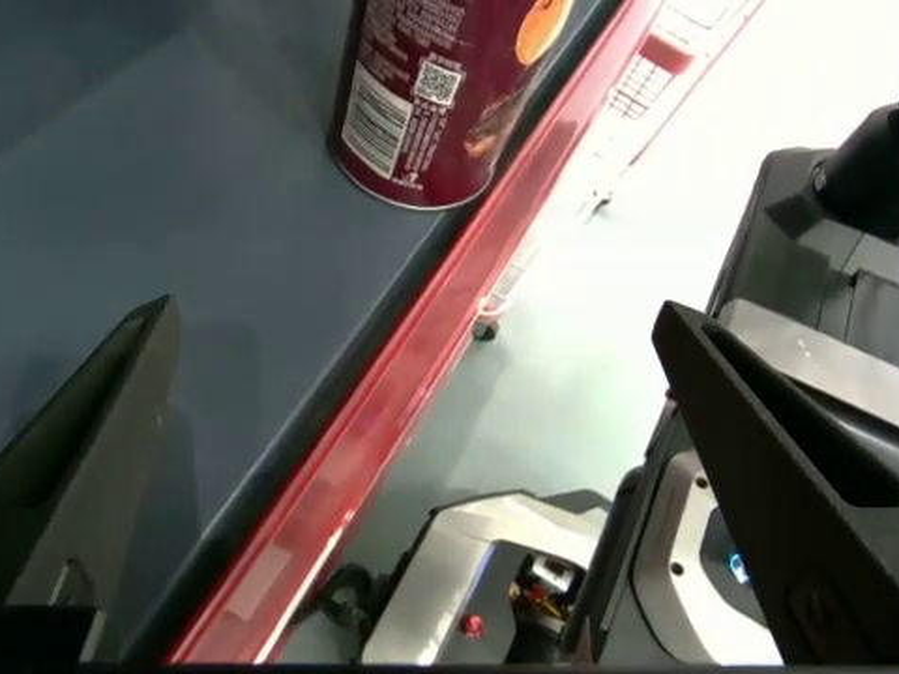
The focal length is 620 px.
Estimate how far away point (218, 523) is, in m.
0.17
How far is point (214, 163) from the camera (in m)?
0.23
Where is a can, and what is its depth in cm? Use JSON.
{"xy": [444, 57], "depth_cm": 17.2}
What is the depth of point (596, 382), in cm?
138.1
